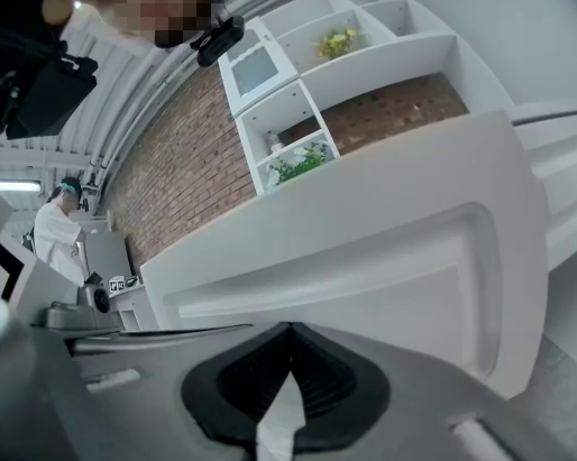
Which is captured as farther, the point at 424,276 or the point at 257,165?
the point at 257,165

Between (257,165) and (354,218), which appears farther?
(257,165)

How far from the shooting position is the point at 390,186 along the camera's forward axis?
0.257 ft

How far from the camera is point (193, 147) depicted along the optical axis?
111.8 cm

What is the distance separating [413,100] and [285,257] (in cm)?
102.9

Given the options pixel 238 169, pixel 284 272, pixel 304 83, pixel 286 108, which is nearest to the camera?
pixel 284 272

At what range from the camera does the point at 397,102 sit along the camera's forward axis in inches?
24.79

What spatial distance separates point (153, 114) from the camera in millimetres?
1398

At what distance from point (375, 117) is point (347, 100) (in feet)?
0.552

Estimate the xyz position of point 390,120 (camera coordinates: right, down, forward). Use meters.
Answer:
(0.477, -0.528, 0.654)

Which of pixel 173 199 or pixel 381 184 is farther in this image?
pixel 173 199

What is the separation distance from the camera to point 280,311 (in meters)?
0.107

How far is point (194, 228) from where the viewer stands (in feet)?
3.704

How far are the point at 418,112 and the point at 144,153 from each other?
2344mm

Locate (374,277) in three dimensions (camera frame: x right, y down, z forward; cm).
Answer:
(5.0, 2.7, 8.9)

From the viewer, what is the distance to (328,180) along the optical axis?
0.091 m

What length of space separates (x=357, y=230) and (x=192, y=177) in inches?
52.41

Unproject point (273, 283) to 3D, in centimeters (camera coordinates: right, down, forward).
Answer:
(-1.0, 3.5, 11.0)

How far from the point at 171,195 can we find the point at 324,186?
1528 millimetres

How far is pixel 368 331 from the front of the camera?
0.086 m

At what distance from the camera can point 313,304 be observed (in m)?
0.100

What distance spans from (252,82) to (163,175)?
1187mm

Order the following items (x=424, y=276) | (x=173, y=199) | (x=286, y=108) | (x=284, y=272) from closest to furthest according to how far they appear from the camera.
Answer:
(x=424, y=276)
(x=284, y=272)
(x=286, y=108)
(x=173, y=199)
